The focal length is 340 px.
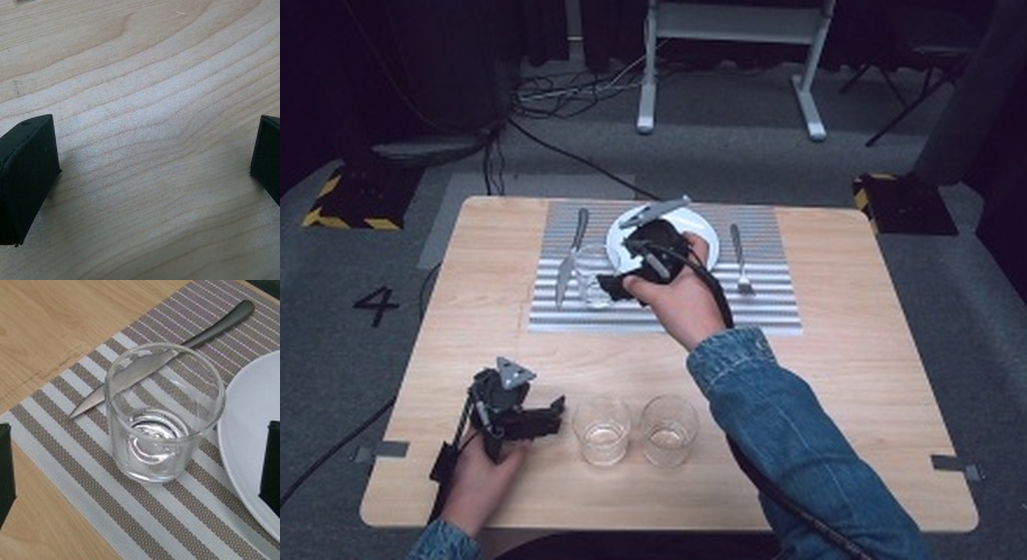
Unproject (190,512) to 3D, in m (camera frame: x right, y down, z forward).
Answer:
(0.036, 0.068, 0.257)

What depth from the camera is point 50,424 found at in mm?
282

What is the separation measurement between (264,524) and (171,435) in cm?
9.3

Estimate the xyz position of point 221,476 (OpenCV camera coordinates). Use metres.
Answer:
(0.063, 0.044, 0.273)

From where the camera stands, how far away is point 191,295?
0.38 metres

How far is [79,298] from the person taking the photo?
0.36 m

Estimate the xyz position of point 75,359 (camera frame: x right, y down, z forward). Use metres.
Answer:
(-0.061, -0.058, 0.319)

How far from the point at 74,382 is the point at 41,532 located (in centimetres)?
13.3

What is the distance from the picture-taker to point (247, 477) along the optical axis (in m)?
0.26

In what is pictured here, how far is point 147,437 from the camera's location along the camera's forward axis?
0.656 ft

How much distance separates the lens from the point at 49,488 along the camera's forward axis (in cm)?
25.5

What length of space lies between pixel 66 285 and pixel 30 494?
0.24m

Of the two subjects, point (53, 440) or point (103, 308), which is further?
point (103, 308)

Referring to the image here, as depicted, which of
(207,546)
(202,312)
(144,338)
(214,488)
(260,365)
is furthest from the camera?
(202,312)

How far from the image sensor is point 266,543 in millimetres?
251

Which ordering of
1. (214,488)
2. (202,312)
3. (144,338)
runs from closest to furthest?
1. (214,488)
2. (144,338)
3. (202,312)

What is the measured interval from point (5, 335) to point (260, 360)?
242mm

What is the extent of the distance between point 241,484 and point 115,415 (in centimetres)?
11.3

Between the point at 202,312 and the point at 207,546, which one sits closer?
the point at 207,546

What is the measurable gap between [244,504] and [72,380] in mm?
175

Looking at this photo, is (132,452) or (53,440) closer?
(132,452)

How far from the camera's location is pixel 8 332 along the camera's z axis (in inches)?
12.95

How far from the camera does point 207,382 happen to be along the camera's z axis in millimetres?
227
